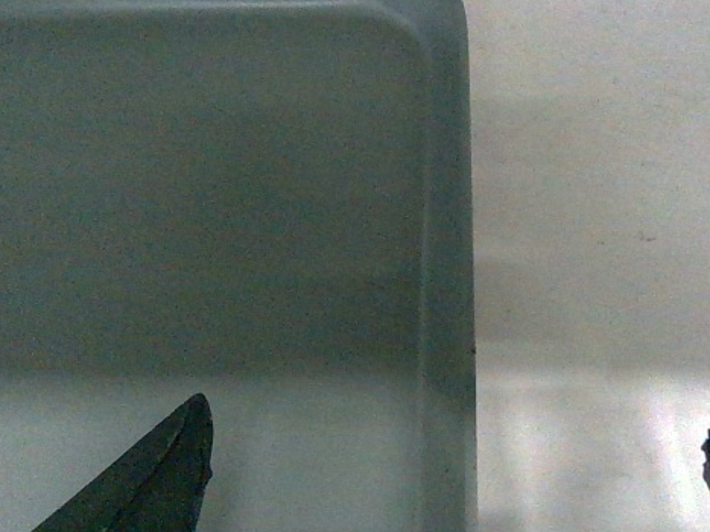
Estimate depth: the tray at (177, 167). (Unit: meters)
0.155
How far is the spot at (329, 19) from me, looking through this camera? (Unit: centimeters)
17.3
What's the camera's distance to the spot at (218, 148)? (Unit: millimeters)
156
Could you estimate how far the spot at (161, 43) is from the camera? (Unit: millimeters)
177
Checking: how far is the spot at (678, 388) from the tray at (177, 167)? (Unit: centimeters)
12.6
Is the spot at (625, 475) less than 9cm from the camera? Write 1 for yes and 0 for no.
0
